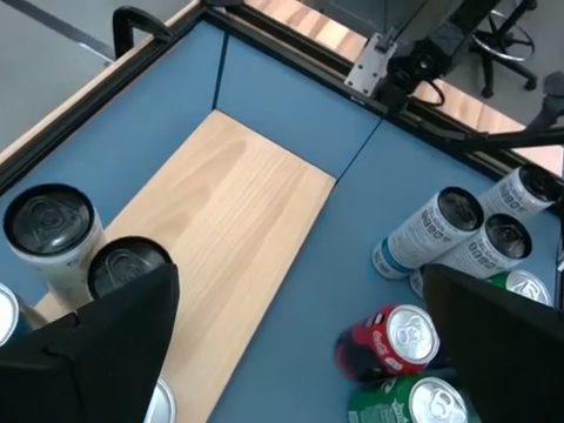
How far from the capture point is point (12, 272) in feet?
1.279

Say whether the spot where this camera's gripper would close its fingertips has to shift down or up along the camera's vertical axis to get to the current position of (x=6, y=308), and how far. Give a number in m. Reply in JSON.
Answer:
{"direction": "down", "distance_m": 0.038}

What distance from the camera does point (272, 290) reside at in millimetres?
423

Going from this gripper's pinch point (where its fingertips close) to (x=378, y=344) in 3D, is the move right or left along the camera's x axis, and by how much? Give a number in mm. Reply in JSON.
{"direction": "right", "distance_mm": 86}

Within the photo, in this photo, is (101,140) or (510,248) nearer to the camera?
(510,248)

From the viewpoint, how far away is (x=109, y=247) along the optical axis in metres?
0.240

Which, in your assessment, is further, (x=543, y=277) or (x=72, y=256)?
(x=543, y=277)

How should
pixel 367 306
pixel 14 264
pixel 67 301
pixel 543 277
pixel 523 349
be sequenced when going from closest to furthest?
1. pixel 523 349
2. pixel 67 301
3. pixel 14 264
4. pixel 367 306
5. pixel 543 277

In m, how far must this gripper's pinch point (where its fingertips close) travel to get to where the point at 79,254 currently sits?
0.188

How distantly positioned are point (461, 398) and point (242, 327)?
0.695 feet

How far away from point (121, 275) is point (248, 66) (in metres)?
0.513

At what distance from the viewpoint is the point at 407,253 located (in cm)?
46.7

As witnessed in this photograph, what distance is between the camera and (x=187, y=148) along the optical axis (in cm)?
48.1

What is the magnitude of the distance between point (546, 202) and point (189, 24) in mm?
597

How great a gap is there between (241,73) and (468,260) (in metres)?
0.451

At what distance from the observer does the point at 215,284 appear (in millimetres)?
407

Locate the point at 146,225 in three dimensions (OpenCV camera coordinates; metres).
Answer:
(-0.151, 0.015, 0.415)

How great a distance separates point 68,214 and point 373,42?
0.644 metres

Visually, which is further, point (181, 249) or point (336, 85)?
point (336, 85)

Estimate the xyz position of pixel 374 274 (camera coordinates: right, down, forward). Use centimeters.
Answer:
(12.4, 8.5, 52.1)

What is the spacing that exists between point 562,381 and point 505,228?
0.402m

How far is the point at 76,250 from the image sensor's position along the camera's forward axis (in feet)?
0.776

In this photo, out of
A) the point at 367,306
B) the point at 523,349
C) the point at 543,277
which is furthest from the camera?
the point at 543,277

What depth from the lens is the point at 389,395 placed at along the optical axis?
0.358 m

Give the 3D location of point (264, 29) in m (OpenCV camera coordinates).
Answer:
(-0.032, -0.335, 0.701)

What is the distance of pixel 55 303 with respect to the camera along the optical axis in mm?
348

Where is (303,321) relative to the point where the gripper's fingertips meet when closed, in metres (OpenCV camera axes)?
(0.020, 0.112, 0.349)
